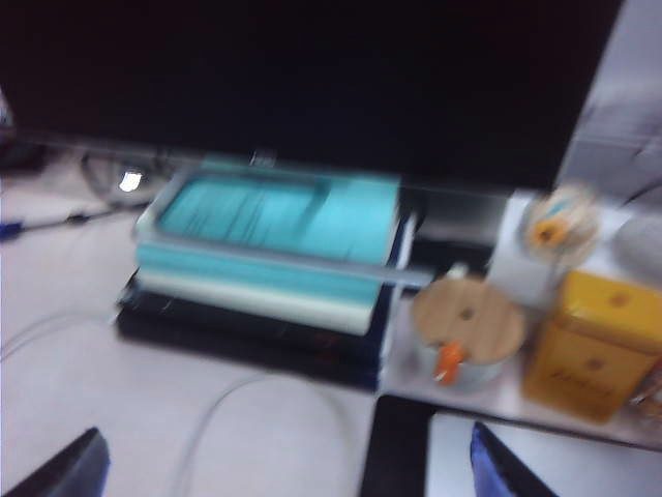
Estimate the real-world distance between the point at (39, 56) and the point at (310, 97). -> ~24.7 centimeters
Range to the point at (112, 216)? -> ~67.5 centimeters
In this photo, does the point at (8, 224) lie less than 100 centimeters from the point the shot was taken from? Return a boolean. -> true
Would you say the point at (39, 56) sits under 90 centimeters away from the camera? Return a boolean. -> true
What's the z-distance of the point at (66, 60) from the camera? -> ~41.8 centimeters
